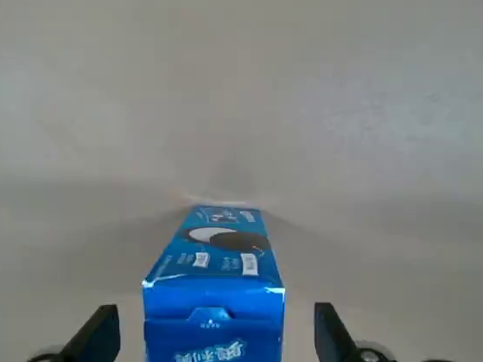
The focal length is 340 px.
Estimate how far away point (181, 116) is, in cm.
30.3
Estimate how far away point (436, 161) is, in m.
0.308
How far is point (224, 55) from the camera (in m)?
0.298
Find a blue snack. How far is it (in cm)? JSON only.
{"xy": [213, 318], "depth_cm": 14.2}
